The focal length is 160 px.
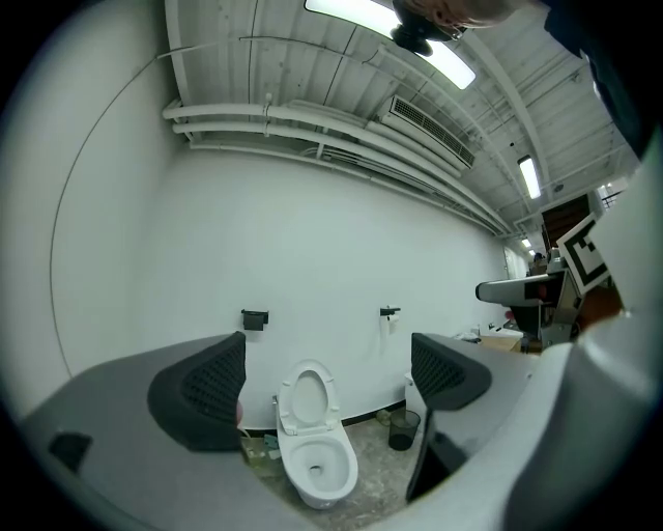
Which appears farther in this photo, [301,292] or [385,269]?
[385,269]

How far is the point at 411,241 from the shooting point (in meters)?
1.654

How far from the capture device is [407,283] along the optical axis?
150.7 centimetres

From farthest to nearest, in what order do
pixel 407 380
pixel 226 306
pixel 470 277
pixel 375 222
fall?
pixel 470 277 → pixel 375 222 → pixel 407 380 → pixel 226 306

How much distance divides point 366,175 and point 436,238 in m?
1.241

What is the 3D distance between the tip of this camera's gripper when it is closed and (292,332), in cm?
110.6

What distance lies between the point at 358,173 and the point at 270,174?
0.883m

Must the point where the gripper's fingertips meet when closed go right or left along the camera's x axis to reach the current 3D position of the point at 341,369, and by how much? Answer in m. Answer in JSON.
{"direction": "right", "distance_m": 0.082}

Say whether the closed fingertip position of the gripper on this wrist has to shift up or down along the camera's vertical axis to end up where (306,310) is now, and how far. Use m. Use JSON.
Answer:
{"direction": "down", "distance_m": 0.307}

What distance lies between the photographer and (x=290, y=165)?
1344 millimetres

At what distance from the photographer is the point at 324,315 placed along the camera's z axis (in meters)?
1.177

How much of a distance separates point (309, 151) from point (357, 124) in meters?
0.522

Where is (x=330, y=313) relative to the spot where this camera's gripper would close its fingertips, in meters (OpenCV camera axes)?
(-0.003, 0.349, 1.087)

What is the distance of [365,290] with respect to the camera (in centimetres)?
133.2

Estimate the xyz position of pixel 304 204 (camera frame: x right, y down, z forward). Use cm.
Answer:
(-23.0, -51.1, 130.8)

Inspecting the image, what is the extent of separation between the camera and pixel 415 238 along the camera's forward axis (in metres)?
1.689

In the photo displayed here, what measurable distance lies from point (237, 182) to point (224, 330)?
120.4 centimetres

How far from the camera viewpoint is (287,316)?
108.8 centimetres

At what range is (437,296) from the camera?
64.28 inches

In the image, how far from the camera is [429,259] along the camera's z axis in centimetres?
169.8

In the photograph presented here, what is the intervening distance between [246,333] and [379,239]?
1.415m

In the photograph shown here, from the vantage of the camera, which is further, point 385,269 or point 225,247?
point 385,269

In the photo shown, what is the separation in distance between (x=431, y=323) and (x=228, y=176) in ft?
8.313

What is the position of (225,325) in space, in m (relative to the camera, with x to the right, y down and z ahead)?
(-0.737, 0.438, 0.932)

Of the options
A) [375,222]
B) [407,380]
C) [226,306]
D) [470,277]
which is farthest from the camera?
[470,277]

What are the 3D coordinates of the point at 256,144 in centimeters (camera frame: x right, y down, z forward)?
(-71.9, -115.4, 121.9)

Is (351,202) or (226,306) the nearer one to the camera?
(226,306)
